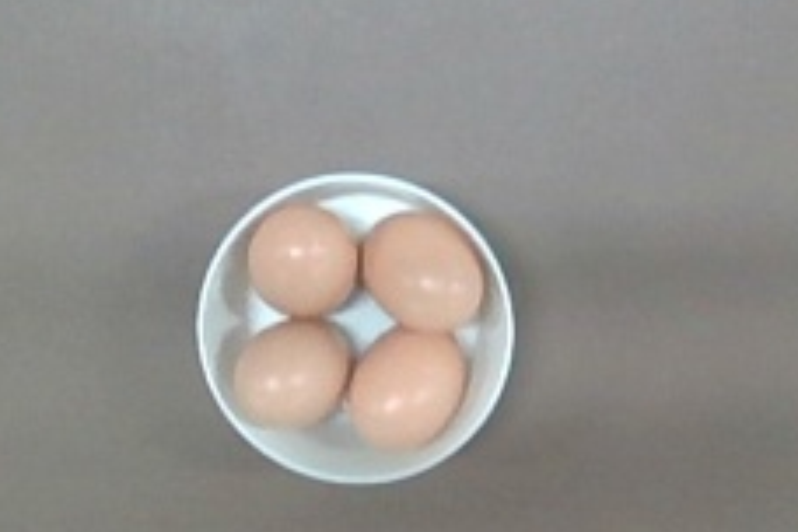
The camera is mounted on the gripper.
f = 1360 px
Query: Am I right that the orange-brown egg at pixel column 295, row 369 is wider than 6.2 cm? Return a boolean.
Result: False
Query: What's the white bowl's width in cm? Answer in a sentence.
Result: The white bowl measures 12.1 cm across.
